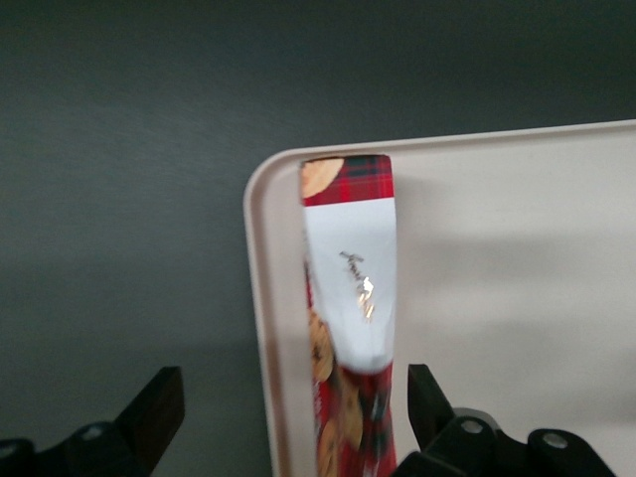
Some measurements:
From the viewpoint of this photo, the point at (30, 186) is 25 cm away.
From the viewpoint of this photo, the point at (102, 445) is 10 cm away.
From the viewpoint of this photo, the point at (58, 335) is 26 cm away.
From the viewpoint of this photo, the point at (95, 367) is 26 cm away.
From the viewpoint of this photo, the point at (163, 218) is 25 cm away.
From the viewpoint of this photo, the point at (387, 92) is 24 cm away.
